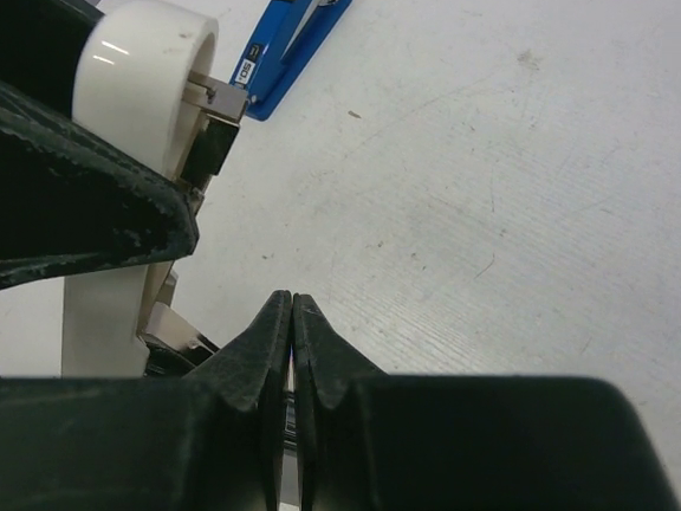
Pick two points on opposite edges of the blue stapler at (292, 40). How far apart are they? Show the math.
True span: about 5.3 cm
Edge pixels: (261, 18), (312, 55)
Span in pixels = sqrt((312 - 261)^2 + (55 - 18)^2) = 63 px
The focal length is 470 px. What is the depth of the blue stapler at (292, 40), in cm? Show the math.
Depth = focal length * true span / span in pixels = 470 * 5.3 / 63 = 39.5 cm
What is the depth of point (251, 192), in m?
0.369
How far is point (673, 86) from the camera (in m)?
0.289
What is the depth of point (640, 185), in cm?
27.4
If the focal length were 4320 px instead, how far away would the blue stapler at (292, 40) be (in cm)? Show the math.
Depth = focal length * true span / span in pixels = 4320 * 5.3 / 63 = 363.4 cm
